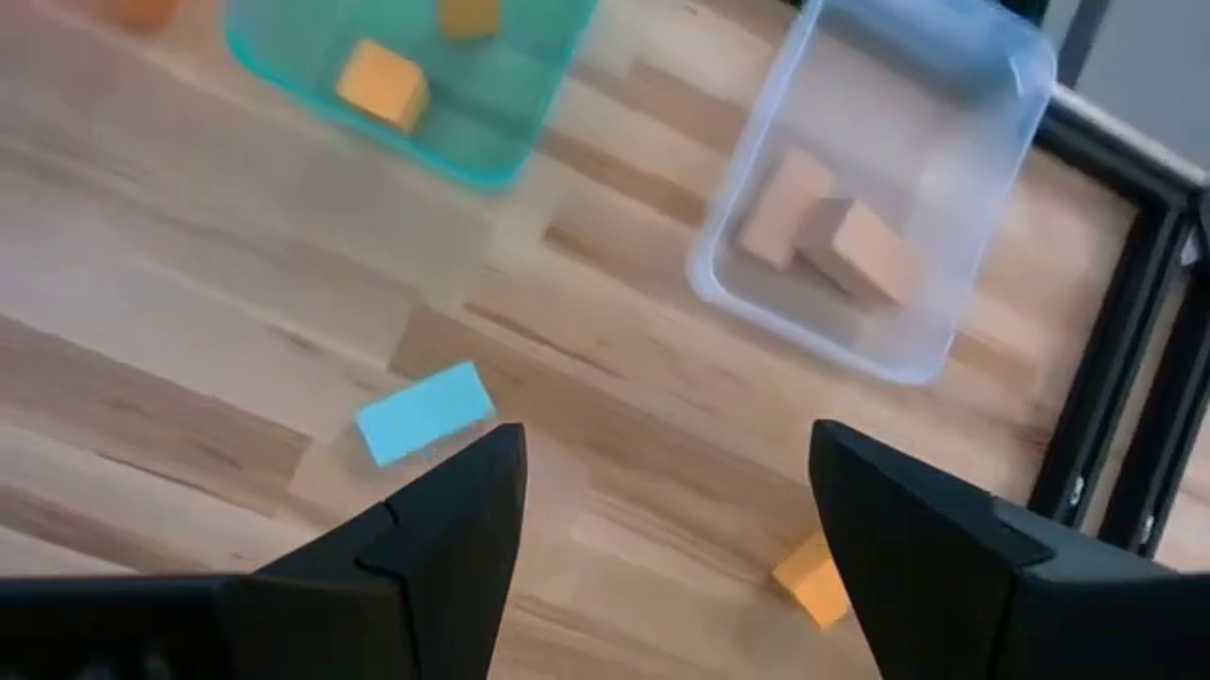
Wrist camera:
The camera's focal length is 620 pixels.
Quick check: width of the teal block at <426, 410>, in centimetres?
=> 3.0 cm
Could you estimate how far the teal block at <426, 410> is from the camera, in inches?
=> 11.8 in
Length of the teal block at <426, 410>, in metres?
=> 0.062 m
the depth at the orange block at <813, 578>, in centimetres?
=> 31.7 cm
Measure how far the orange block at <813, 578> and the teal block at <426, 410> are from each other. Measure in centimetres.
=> 21.6 cm
